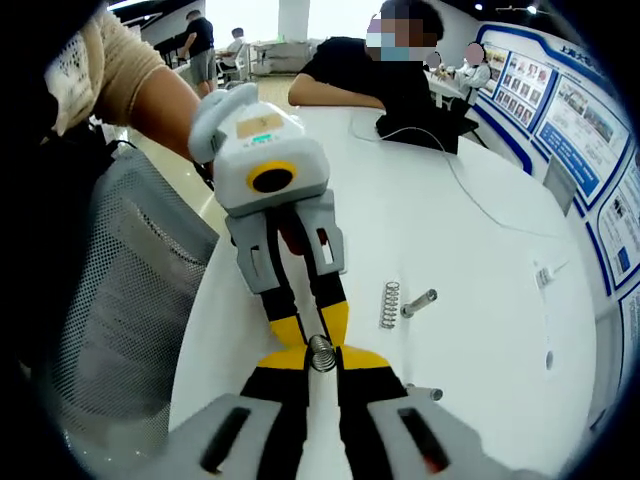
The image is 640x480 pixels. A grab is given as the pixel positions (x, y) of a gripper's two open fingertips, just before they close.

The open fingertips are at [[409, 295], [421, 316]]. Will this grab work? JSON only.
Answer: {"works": true}

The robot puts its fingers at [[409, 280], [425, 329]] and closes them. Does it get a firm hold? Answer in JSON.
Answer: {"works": true}

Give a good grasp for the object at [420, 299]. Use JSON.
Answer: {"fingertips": [[400, 303], [434, 303]]}

